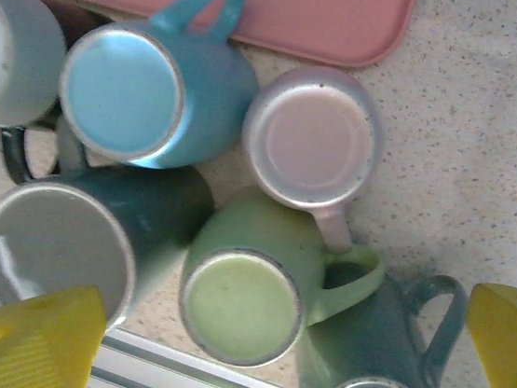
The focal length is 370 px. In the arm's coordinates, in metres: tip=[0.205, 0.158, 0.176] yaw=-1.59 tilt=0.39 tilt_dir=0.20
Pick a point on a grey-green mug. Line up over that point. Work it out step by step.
Grey-green mug: at (372, 346)
Going straight down, the gripper lands at: (300, 217)
Error right in the image: about 0.035 m
Error up in the image: about -0.060 m
Image right, in the arm's axes = (cos(yaw), sin(yaw)) = (cos(-1.59), sin(-1.59)) = (-0.019, -1.000)
Image up, in the arm's axes = (-sin(yaw), cos(yaw)) = (1.000, -0.019)
Move = error right * image right + error up * image up = 0.035 * (-0.019, -1.000) + (-0.060) * (1.000, -0.019) = (-0.061, -0.034) m
Target = tip + move = (0.205, 0.158) + (-0.061, -0.034) = (0.144, 0.124) m
Distance to move = sqrt((-0.061)^2 + (-0.034)^2) = 0.070 m
Lined up before the move (within 0.02 m)? 0.070 >= 0.02, so no
